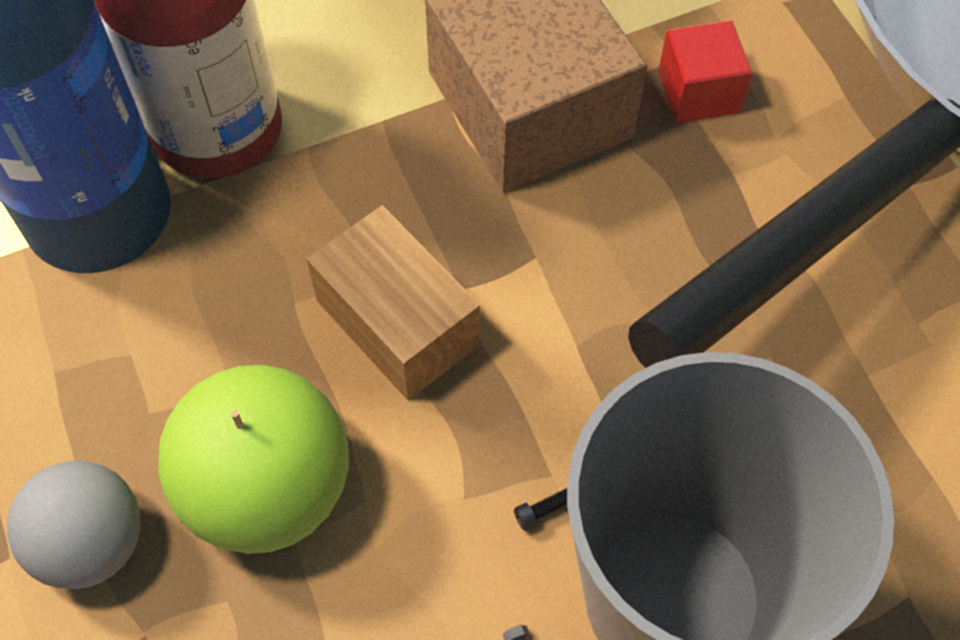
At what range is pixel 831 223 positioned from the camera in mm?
424

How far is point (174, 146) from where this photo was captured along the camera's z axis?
0.48 m

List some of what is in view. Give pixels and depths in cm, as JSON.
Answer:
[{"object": "ball", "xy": [73, 524], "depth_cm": 39.2}, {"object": "block", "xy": [395, 301], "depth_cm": 43.8}]

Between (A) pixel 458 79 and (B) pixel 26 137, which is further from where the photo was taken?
(A) pixel 458 79

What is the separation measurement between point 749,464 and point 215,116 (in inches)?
9.35

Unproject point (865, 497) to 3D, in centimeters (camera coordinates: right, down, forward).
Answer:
(10.7, 4.9, 33.9)

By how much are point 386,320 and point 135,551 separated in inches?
4.72

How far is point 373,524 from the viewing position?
1.425 feet

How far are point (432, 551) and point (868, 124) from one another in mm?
258

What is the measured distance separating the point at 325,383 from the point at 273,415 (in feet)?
0.23

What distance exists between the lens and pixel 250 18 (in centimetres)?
44.6

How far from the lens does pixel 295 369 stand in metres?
0.46

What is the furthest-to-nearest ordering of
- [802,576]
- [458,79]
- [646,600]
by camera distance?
[458,79] > [646,600] > [802,576]

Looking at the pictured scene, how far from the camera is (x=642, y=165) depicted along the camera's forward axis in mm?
505

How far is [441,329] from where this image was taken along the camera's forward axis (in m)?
0.43

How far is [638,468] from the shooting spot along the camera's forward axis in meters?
0.39

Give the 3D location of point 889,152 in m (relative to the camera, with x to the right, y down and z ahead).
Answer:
(0.150, -0.061, 0.446)

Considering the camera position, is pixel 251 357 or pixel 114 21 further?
pixel 251 357
